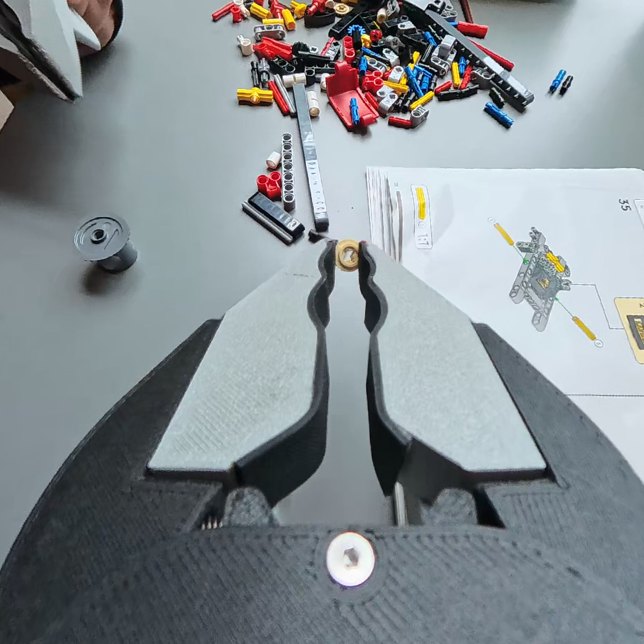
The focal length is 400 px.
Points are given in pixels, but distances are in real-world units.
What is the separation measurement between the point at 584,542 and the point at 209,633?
0.161 ft

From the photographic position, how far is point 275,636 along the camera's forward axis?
48 millimetres

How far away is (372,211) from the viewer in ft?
0.791

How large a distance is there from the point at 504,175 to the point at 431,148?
0.170ft

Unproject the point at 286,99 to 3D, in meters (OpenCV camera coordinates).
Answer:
(-0.023, -0.157, 0.267)

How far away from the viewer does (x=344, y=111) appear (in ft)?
0.869

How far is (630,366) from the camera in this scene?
204 mm

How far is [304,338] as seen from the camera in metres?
0.092

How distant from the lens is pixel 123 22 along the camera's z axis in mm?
300

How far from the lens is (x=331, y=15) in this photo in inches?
11.56

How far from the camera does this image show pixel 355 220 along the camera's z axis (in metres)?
0.240

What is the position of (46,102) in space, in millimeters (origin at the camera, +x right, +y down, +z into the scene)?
(-186, -151, 272)

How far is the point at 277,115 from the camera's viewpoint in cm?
26.8

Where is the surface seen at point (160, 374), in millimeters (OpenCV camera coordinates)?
(-32, 10, 85)
